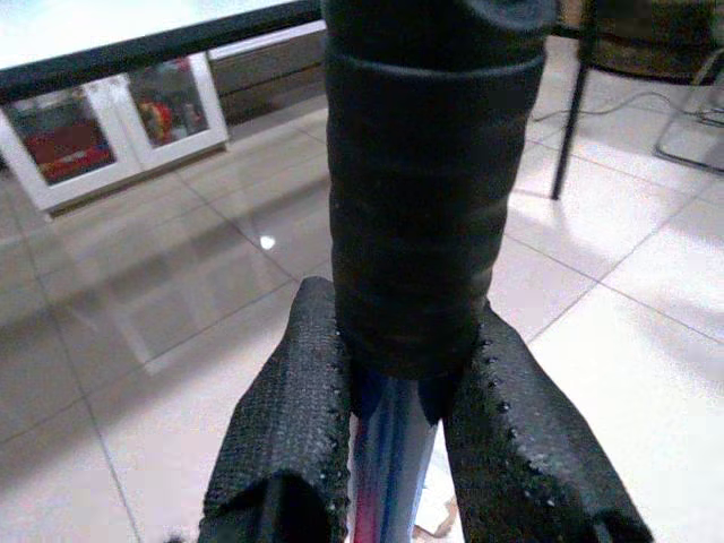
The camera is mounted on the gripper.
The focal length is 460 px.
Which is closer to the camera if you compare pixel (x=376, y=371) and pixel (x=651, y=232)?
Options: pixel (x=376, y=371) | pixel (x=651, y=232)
pixel (x=376, y=371)
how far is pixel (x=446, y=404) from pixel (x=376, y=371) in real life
0.6 inches
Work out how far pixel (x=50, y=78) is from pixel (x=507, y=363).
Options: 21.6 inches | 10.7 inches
21.6 inches
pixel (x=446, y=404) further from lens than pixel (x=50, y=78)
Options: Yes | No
No
